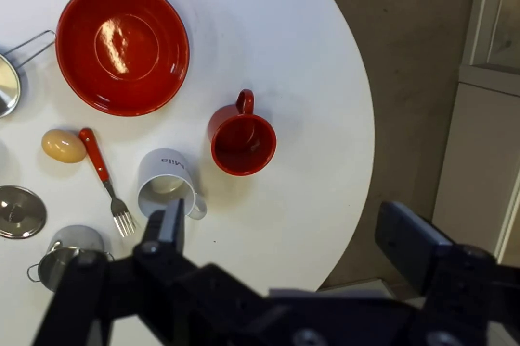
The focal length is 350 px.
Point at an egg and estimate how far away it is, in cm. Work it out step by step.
Position in the image: (64, 145)
Endpoints: (59, 161), (69, 131)
Size in pixels = sqrt((69 - 59)^2 + (161 - 131)^2) = 32 px
Actual size: about 4.4 cm
Depth = focal length * actual size / size in pixels = 350 * 4.4 / 32 = 48.1 cm
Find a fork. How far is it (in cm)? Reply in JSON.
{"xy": [96, 161], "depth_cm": 53.5}
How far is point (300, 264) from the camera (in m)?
0.691
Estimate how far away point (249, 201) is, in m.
0.615
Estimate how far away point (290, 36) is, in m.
0.508
